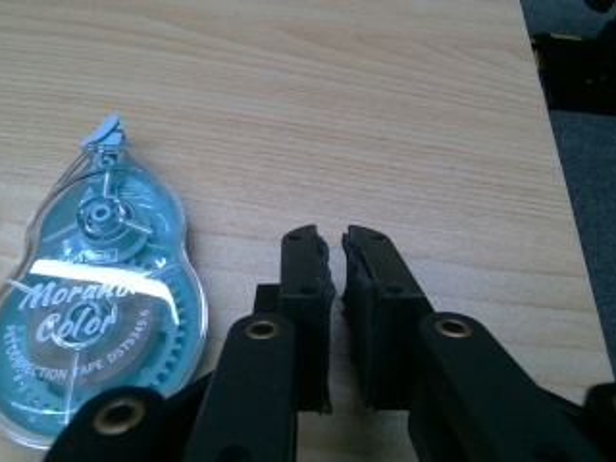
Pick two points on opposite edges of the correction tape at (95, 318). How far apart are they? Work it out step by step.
True span ≈ 5.2 cm
Edge pixels: (22, 256), (200, 351)
Span in the image = √((200 - 22)² + (351 - 256)²) = 202 px
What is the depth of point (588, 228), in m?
0.913
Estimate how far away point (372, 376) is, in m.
0.075
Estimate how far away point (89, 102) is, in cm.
15.6
